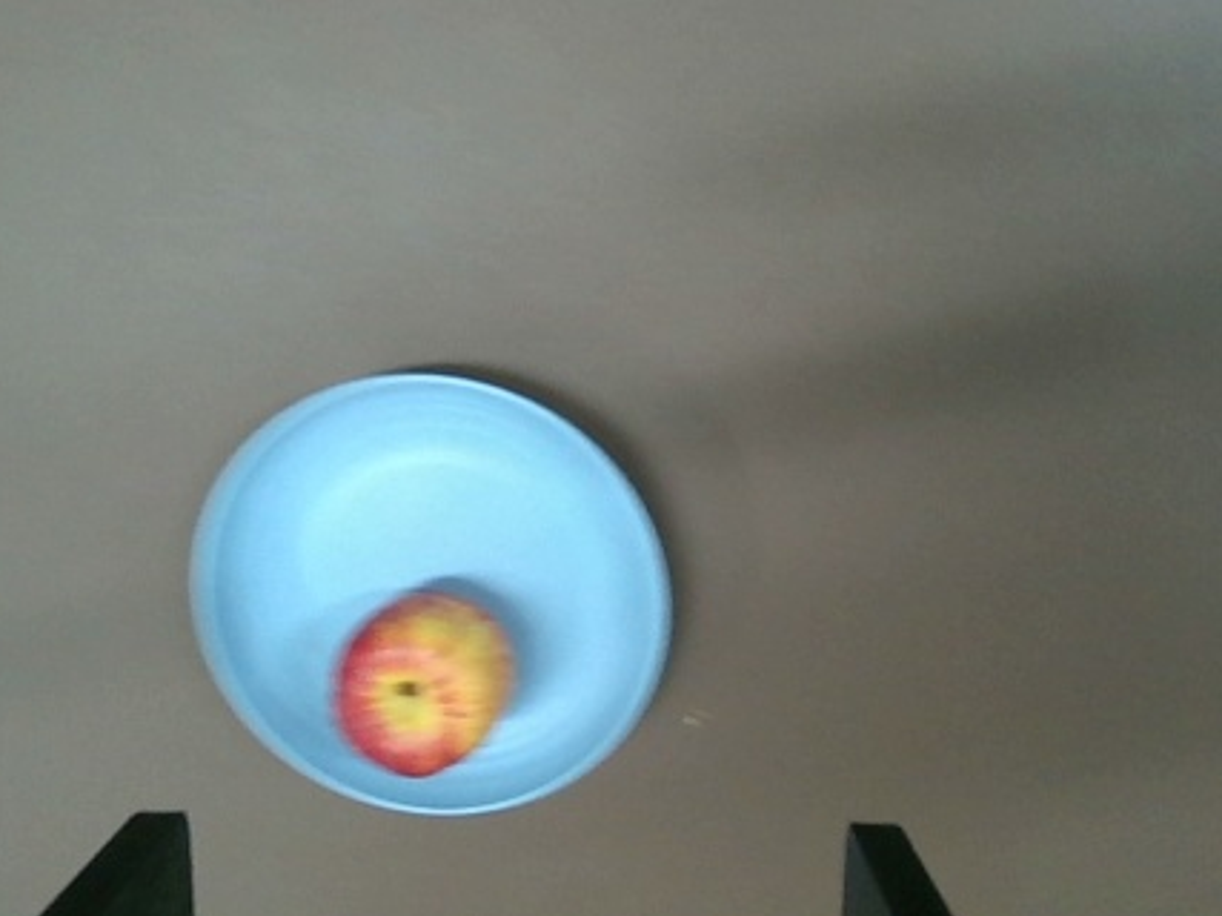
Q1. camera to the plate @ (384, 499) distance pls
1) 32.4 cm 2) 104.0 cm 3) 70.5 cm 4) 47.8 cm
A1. 4

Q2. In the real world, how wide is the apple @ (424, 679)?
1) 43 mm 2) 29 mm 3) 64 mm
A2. 3

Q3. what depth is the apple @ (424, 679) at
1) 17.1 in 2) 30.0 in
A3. 1

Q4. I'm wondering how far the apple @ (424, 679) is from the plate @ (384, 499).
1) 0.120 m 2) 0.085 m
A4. 2

